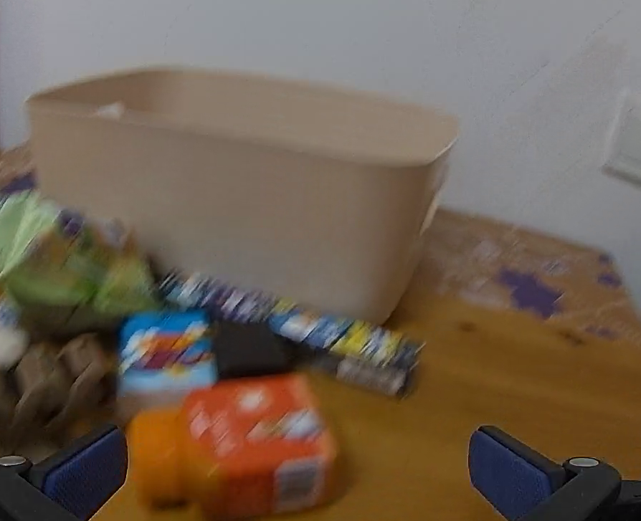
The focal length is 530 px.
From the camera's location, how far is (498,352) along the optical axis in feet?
1.105

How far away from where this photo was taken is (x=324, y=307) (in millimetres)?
309

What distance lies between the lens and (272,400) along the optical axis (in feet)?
0.714

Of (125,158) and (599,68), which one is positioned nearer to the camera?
(125,158)

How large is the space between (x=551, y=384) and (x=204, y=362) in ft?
0.703

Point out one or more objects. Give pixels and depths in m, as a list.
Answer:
- beige bin [238,184]: 0.285 m
- green packet [51,256]: 0.244 m
- orange bottle [238,442]: 0.194 m
- long patterned packet [310,335]: 0.290 m
- small blue packet [166,356]: 0.256 m

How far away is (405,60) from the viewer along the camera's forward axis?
519mm

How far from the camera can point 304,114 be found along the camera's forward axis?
46.5cm

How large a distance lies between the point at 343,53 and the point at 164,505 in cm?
46.8

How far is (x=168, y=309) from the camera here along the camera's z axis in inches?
12.12

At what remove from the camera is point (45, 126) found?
31.9 centimetres

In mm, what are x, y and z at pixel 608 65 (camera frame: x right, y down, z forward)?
(292, -205, 464)

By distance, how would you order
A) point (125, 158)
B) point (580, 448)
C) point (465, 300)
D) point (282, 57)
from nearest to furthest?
1. point (580, 448)
2. point (125, 158)
3. point (465, 300)
4. point (282, 57)

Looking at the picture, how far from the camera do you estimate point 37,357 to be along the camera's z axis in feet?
0.678

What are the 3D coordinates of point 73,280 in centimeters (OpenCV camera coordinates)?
(-12.7, 0.9, 25.5)

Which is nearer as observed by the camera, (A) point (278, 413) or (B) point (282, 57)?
(A) point (278, 413)

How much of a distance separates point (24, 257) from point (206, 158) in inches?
4.32

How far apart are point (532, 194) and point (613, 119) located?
12.4cm
